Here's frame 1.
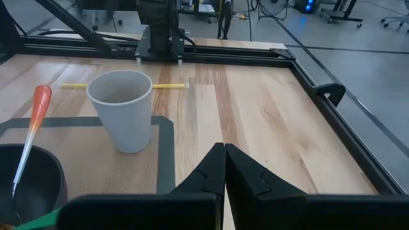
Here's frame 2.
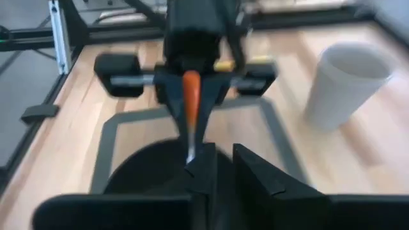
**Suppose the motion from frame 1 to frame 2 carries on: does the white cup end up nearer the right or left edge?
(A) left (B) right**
(B)

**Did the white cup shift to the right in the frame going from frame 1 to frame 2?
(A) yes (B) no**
(A)

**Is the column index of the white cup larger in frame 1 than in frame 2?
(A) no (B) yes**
(A)

